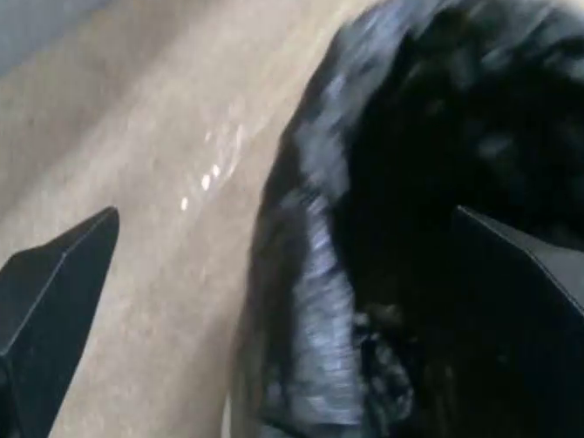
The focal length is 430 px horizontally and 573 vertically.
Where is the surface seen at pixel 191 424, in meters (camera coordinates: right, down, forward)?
(-0.081, 0.123, 0.337)

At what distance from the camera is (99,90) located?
0.421 m

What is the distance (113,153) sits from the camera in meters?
0.399

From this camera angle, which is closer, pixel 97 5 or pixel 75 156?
pixel 75 156

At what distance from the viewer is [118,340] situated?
34.0cm

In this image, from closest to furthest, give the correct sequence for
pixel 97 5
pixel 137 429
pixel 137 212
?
pixel 137 429 → pixel 137 212 → pixel 97 5

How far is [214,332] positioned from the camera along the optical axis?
0.372 m

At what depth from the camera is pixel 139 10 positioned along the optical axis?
0.476 metres

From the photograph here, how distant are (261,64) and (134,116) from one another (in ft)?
0.508

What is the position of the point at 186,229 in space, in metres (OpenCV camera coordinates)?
(-0.100, 0.007, 0.393)

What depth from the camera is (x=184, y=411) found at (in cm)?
33.8

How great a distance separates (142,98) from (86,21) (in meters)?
0.100

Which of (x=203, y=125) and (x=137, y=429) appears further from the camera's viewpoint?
(x=203, y=125)

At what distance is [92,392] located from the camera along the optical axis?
1.050 ft

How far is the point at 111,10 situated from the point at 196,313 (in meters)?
0.284

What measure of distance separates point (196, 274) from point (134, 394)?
9.3 centimetres

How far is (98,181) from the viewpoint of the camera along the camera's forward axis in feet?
1.257

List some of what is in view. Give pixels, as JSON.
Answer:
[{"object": "black bag liner", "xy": [489, 115]}]
